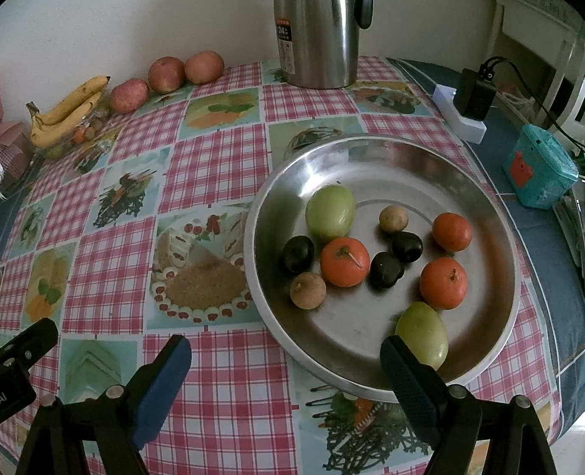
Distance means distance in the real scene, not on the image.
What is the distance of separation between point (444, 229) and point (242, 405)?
8.24 inches

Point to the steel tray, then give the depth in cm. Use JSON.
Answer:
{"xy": [493, 214], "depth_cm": 19.1}

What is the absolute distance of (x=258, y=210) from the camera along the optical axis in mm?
201

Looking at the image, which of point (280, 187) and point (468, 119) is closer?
point (280, 187)

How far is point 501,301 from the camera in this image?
0.157 metres

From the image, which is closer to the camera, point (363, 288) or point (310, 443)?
point (310, 443)

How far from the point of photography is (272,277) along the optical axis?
0.615 feet

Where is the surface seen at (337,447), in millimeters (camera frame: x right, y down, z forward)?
(33, 141, 133)

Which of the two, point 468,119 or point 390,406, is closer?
point 390,406

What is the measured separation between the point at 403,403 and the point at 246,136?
310 mm

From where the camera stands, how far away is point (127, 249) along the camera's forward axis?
0.232 m

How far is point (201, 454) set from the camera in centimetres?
13.1

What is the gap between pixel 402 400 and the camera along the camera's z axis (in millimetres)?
76

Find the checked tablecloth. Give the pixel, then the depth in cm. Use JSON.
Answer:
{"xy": [217, 167], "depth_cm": 27.6}

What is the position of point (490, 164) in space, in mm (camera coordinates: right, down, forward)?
(266, -108, 267)

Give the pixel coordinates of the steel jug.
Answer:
[315,32]

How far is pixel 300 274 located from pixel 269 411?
0.336ft

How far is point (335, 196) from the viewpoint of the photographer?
200 millimetres

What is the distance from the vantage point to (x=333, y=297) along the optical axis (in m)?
0.193

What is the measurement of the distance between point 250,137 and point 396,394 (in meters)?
0.301
